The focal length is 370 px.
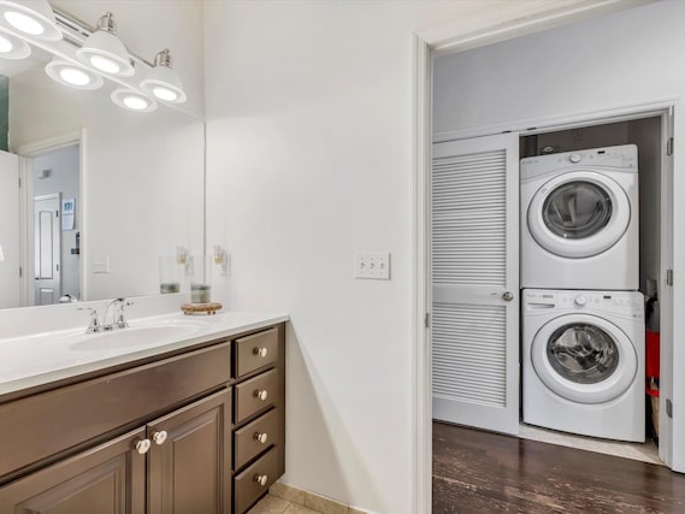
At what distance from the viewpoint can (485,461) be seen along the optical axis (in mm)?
2089

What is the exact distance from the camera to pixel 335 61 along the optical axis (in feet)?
5.37

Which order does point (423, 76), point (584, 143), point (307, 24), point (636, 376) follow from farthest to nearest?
point (584, 143), point (636, 376), point (307, 24), point (423, 76)

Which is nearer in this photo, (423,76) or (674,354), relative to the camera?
(423,76)

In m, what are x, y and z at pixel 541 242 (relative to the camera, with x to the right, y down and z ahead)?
(1.33, -0.10, 2.48)

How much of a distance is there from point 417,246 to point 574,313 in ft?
5.21

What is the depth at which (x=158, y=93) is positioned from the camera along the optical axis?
171 cm

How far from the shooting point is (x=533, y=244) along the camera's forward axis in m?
2.51

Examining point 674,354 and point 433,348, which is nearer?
point 674,354

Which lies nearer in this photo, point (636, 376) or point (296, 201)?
point (296, 201)

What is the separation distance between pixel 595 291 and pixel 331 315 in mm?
1814

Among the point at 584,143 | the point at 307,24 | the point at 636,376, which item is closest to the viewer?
the point at 307,24

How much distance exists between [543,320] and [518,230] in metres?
0.64

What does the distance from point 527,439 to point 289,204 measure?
2.09 meters

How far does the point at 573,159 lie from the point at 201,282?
2.42m

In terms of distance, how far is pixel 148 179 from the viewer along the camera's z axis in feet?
5.88

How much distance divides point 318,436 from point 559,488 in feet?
4.12

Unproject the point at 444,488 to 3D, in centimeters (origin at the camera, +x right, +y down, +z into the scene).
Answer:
(51, 116, 185)

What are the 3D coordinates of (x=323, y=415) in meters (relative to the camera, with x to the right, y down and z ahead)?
(-0.09, 0.71, 1.65)

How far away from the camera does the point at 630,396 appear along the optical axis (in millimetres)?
2261

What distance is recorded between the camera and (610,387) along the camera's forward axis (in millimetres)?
2290

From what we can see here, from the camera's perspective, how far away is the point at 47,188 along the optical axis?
4.71 feet

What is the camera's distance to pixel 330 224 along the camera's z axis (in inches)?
64.5
